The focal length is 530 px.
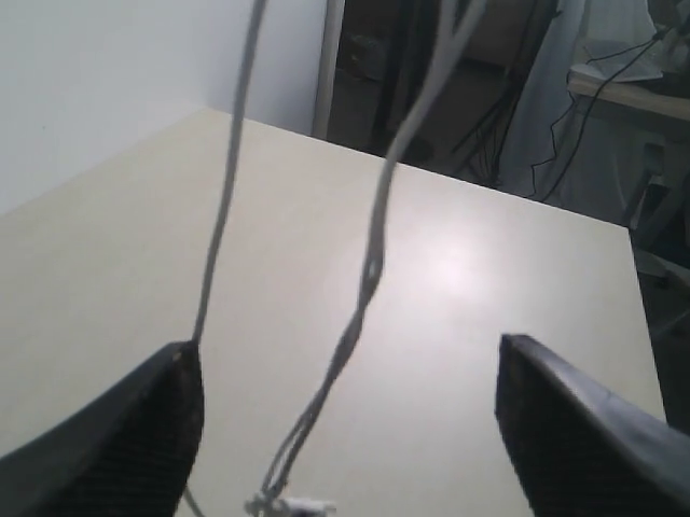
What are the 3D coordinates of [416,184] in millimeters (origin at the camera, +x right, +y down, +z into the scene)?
(111, -75, 798)

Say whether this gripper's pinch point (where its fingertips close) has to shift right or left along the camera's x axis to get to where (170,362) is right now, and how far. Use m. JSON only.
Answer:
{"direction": "left", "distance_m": 0.035}

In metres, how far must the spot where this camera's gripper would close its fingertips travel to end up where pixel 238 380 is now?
0.356

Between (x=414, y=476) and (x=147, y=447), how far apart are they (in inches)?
14.06

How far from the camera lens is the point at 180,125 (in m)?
0.844

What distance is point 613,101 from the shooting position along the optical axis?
1434mm

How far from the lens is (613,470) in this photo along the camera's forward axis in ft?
0.240

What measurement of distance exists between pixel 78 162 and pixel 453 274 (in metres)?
0.486

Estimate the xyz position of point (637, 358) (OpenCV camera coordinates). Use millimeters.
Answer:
(303, 127, 551)

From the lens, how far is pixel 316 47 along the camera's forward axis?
1263 millimetres

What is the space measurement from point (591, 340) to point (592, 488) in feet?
1.764

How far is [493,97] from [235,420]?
11.350ft

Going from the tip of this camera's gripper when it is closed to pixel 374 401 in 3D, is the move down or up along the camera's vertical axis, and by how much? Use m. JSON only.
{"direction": "down", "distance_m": 0.111}

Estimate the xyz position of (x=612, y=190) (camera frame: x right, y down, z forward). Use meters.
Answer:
(0.971, -0.159, 1.927)

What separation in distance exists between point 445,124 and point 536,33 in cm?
91.7

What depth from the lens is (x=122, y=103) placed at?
717mm

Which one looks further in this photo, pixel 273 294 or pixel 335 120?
pixel 335 120

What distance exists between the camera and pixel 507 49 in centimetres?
343.5

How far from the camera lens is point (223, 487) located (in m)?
0.375

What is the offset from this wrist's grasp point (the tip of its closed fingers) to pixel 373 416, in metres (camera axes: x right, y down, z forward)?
(0.024, 0.119, 0.323)

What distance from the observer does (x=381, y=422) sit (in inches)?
17.27

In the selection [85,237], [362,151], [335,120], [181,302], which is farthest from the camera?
[335,120]

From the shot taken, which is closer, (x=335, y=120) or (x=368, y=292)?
(x=368, y=292)

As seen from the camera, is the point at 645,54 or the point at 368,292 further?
the point at 645,54

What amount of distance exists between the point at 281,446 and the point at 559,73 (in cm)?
182.0

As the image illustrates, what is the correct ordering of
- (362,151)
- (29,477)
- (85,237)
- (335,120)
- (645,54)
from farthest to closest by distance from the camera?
(335,120), (362,151), (645,54), (85,237), (29,477)

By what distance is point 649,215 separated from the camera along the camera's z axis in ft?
5.241
